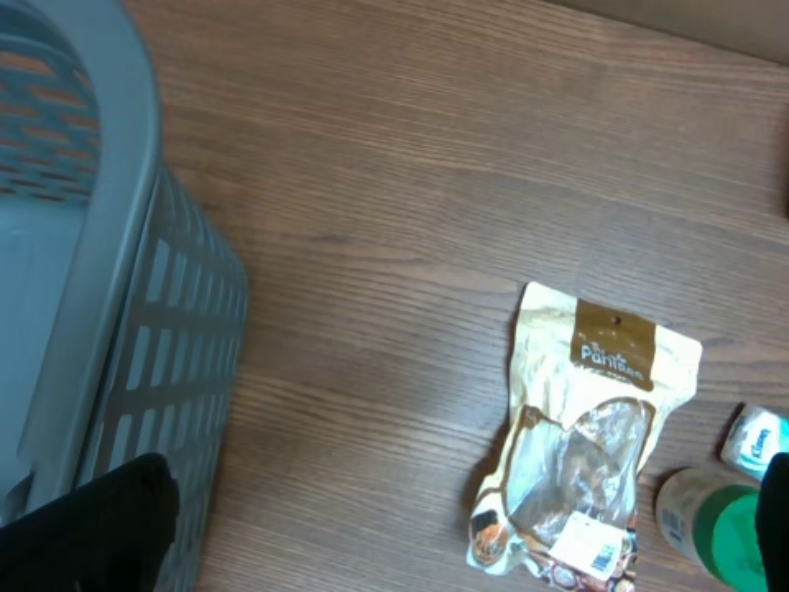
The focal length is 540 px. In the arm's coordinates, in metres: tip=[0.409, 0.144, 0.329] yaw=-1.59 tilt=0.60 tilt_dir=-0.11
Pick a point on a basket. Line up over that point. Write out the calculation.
Basket: pixel (81, 280)
Spot straight below the gripper: (411, 400)
Error right in the image ≈ -0.100 m
Error up in the image ≈ 0.045 m
Image right, in the arm's axes = (cos(yaw), sin(yaw)) = (cos(-1.59), sin(-1.59)) = (-0.019, -1.000)
Image up, in the arm's axes = (-sin(yaw), cos(yaw)) = (1.000, -0.019)
Move = error right · image right + error up · image up = -0.100 · (-0.019, -1.000) + 0.045 · (1.000, -0.019) = (0.047, 0.099) m
Goal = tip + move = (0.409, 0.144) + (0.047, 0.099) = (0.456, 0.243) m
Distance to move = √(0.047² + 0.099²) = 0.110 m
Lined up before the move (within 0.02 m)? 0.110 ≥ 0.02, so no
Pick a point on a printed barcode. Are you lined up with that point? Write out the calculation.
Printed barcode: pixel (604, 559)
Spot straight below the gripper: (411, 400)
Error right in the image ≈ 0.142 m
Error up in the image ≈ -0.112 m
Image right, in the arm's axes = (cos(yaw), sin(yaw)) = (cos(-1.59), sin(-1.59)) = (-0.019, -1.000)
Image up, in the arm's axes = (-sin(yaw), cos(yaw)) = (1.000, -0.019)
Move = error right · image right + error up · image up = 0.142 · (-0.019, -1.000) + (-0.112) · (1.000, -0.019) = (-0.115, -0.140) m
Goal = tip + move = (0.409, 0.144) + (-0.115, -0.140) = (0.294, 0.004) m
Distance to move = √((-0.115)² + (-0.140)²) = 0.181 m
Lined up (within 0.02 m)? 0.181 ≥ 0.02, so no
